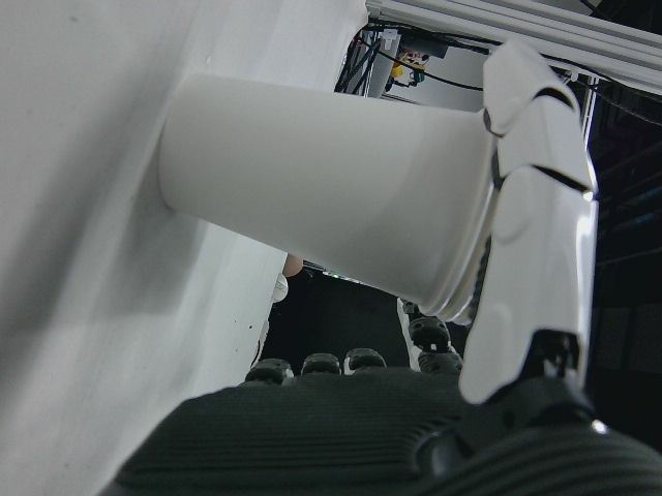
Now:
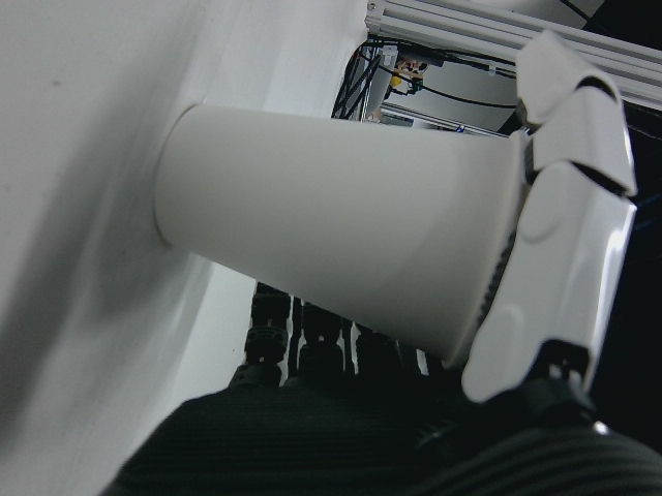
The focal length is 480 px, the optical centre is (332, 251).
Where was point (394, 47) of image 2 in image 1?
[395, 30]
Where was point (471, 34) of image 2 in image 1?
[471, 18]
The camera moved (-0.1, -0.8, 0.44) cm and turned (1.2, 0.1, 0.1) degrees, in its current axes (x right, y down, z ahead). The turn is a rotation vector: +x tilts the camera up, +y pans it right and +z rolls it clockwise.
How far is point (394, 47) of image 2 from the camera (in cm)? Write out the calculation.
In image 1: (395, 30)
Lens distortion: small
With the camera's turn undone = (395, 30) rotated by (-1.2, -0.1, -0.1) degrees = (393, 42)
Disparity in y = 42 - 47 = -5 px, too small to triangulate
Depth by eye ~ 62.2 cm
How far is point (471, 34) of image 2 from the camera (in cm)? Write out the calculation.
In image 1: (471, 18)
Lens distortion: small
With the camera's turn undone = (471, 18) rotated by (-1.2, -0.1, -0.1) degrees = (468, 30)
Disparity in y = 30 - 34 = -4 px, too small to triangulate
Depth by eye ~ 58.3 cm
